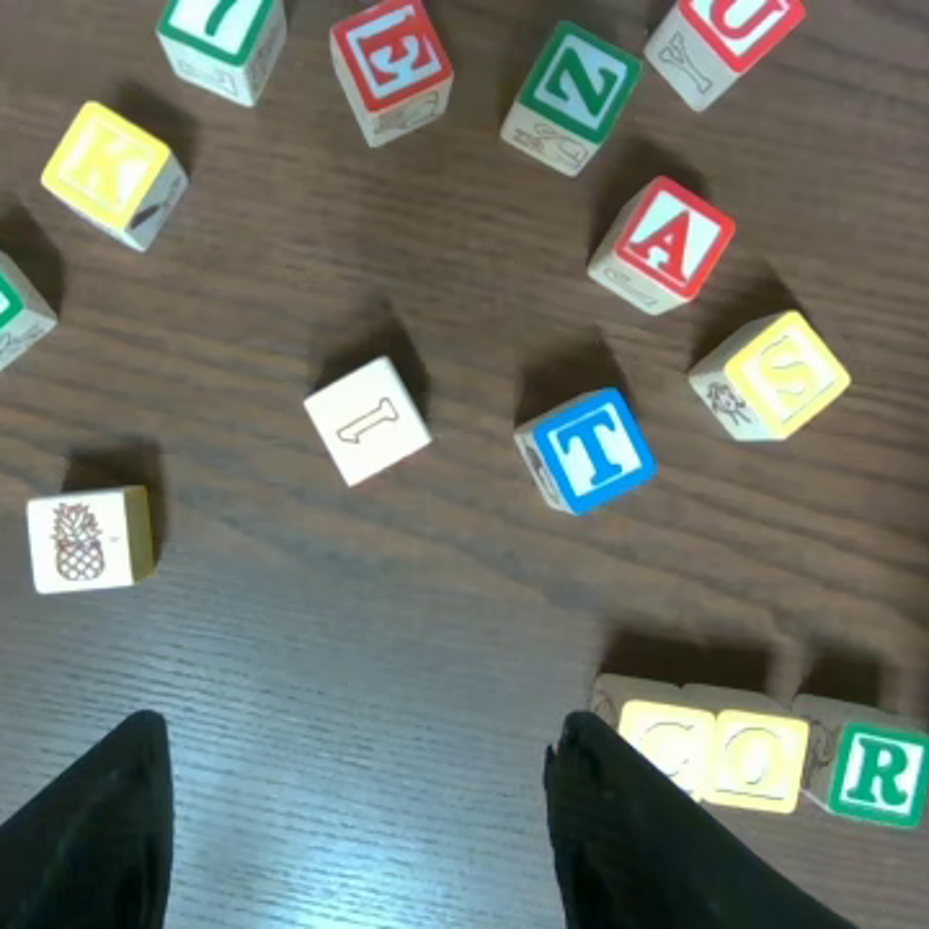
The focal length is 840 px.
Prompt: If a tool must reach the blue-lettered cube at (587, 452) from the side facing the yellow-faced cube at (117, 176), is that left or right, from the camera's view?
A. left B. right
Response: A

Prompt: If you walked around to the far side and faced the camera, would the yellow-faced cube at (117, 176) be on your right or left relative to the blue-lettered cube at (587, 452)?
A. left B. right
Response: B

